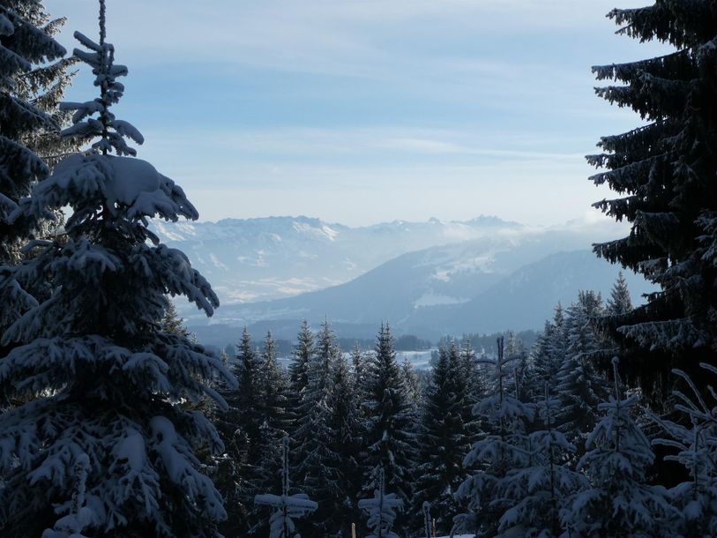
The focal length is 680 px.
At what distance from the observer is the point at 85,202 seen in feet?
22.1

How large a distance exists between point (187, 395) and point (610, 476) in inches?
171

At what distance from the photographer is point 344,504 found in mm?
37660

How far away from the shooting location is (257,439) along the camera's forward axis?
41657 millimetres

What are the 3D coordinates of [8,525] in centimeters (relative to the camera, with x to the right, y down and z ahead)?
(-312, 228, 607)

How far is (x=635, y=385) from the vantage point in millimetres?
12068

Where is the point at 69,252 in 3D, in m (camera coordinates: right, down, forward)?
(-2.78, -0.16, 6.55)

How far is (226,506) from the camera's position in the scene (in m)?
36.4

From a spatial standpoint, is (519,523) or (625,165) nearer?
(519,523)

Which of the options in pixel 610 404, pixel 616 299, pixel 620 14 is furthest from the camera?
pixel 616 299

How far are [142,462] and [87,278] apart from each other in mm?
1767

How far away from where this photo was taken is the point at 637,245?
11936 mm

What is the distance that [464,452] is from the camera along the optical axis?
3759 centimetres

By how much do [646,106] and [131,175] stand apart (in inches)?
351

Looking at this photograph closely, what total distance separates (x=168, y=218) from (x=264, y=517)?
34.9 m

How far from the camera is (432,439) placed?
38135 millimetres

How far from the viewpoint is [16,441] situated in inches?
238

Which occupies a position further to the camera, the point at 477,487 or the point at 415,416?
the point at 415,416

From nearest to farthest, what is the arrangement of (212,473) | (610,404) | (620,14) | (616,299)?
1. (610,404)
2. (620,14)
3. (212,473)
4. (616,299)

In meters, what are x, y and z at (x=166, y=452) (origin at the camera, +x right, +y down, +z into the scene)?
(-1.80, 1.71, 6.37)

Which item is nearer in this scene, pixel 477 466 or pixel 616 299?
pixel 477 466

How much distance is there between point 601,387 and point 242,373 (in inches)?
836

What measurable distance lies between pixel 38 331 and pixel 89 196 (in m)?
1.46
